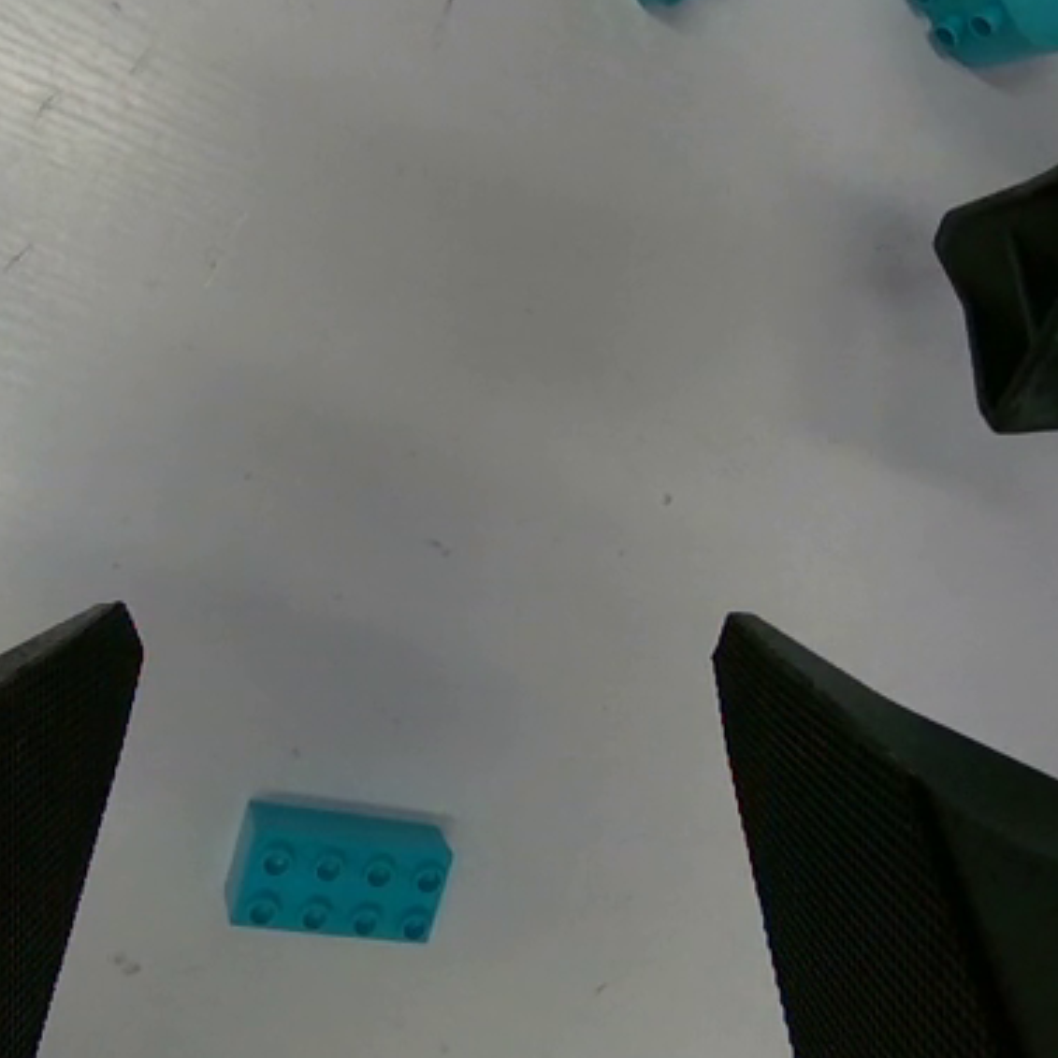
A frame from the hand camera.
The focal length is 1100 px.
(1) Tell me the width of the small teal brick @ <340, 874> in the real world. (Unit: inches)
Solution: About 1.4in
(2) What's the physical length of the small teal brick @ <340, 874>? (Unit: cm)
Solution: About 6.5cm
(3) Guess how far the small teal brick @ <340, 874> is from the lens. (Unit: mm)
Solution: About 322mm
